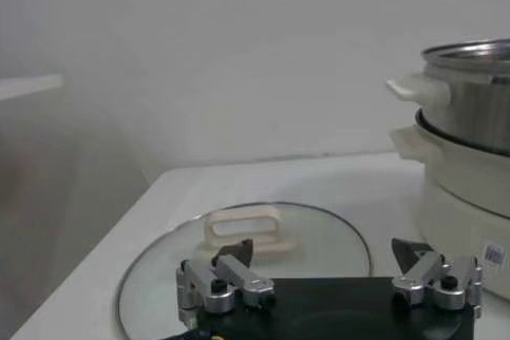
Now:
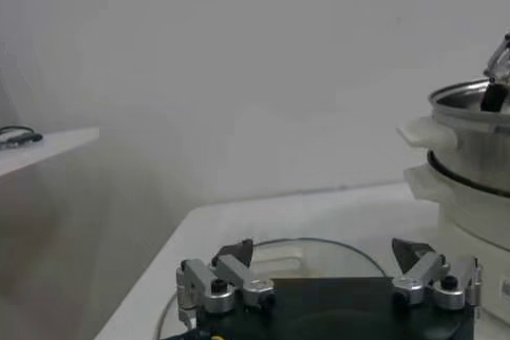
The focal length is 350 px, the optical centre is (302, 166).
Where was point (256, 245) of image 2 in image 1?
[230, 208]
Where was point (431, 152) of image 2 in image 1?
[420, 113]
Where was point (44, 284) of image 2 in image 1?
[5, 245]
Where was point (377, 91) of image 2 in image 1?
[365, 55]
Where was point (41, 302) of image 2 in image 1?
[2, 264]
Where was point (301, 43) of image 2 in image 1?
out of view
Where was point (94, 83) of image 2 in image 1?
[58, 28]
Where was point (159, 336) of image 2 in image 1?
[121, 296]
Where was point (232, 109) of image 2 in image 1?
[211, 65]
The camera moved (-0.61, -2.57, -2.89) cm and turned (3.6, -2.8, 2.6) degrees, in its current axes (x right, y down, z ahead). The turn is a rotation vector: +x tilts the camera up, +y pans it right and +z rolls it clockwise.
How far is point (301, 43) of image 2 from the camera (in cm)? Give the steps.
Same point in image 1: out of view, so can't triangulate
Estimated depth ≈ 66.5 cm
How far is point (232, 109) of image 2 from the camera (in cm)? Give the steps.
Same point in image 1: (211, 65)
Lens distortion: small
Without the rotation = (211, 65) rotated by (-3.6, 2.8, -2.6) degrees = (226, 93)
Disparity in y = 93 - 109 = -16 px
Pixels from centre = 93 - 166 = -73 px
Depth = (focal length · move down - pixels from centre · move ahead) / disparity = (350 · (-2.57) - (-73) · (-2.89)) / (-16) = (-899.5 - 210.97) / (-16) = -1110.47 / (-16) = 69.4 cm
